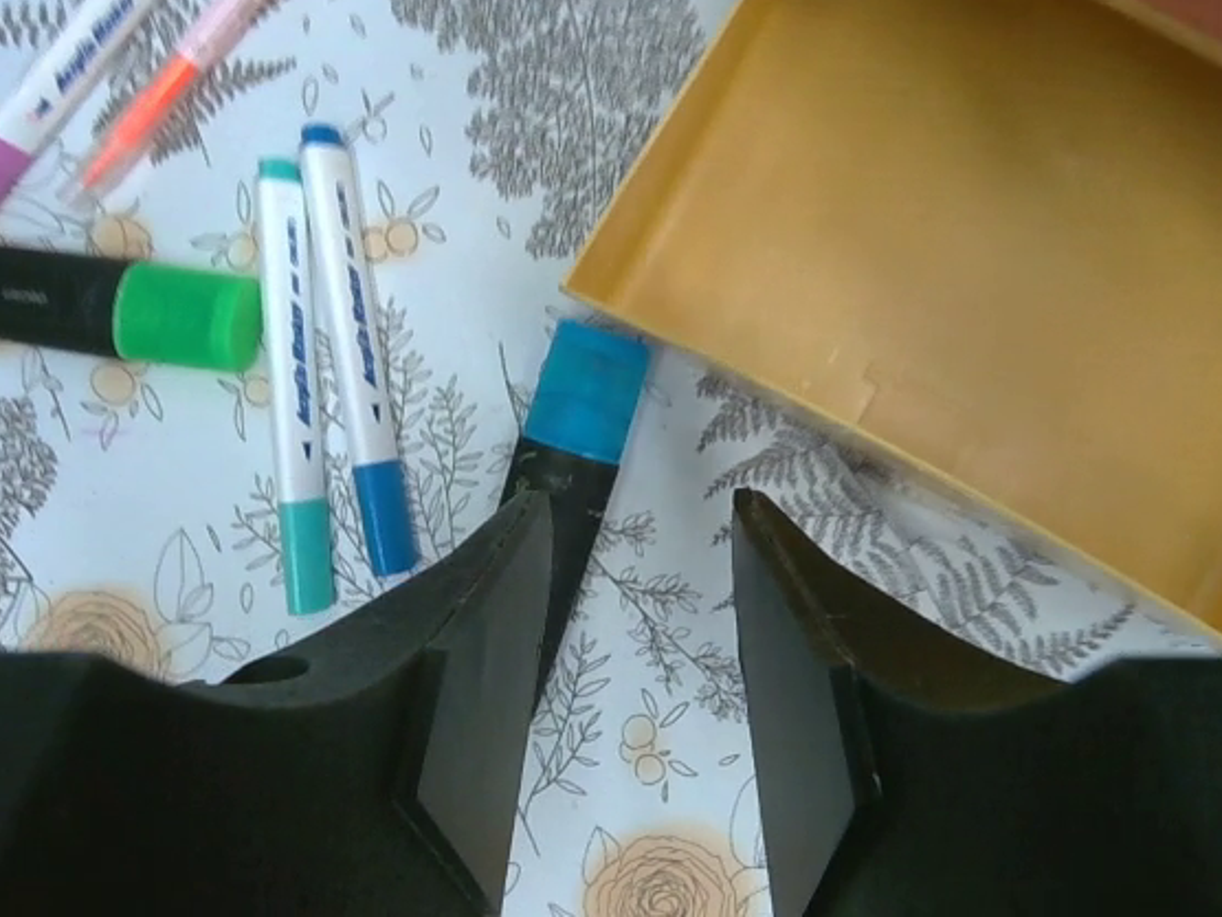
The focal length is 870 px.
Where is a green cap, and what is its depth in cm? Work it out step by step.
Location: (185, 317)
Edges: (115, 309), (259, 325)
Size in pixels = sqrt((259 - 115)^2 + (325 - 309)^2) = 145 px
Physical size ≈ 3.6 cm
Depth = focal length * physical size / size in pixels = 870 * 3.6 / 145 = 21.6 cm
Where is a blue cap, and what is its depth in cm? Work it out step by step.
Location: (594, 368)
Edges: (569, 450), (607, 331)
Size in pixels = sqrt((607 - 569)^2 + (450 - 331)^2) = 125 px
Physical size ≈ 3.2 cm
Depth = focal length * physical size / size in pixels = 870 * 3.2 / 125 = 22.3 cm
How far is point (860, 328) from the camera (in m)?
0.23
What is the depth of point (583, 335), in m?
0.22
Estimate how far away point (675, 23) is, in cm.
23.7
